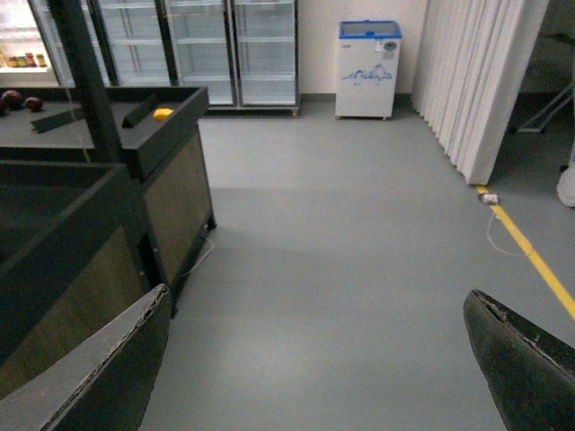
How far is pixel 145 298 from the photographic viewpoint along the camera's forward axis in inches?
3.55

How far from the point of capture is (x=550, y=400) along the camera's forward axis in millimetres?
71

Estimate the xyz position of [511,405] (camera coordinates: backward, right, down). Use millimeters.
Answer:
(-81, 51, 43)

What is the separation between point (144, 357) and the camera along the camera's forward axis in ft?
0.273

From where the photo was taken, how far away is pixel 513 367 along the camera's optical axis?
0.264 ft

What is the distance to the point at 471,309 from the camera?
0.316ft

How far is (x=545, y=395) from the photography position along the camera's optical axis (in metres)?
0.072

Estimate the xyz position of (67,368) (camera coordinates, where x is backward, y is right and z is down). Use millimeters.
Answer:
(-67, -42, 28)

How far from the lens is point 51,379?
0.214ft

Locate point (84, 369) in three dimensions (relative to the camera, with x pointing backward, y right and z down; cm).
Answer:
(-6.7, -3.9, 2.8)

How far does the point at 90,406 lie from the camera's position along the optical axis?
66 millimetres

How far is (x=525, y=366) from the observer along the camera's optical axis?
0.077 m
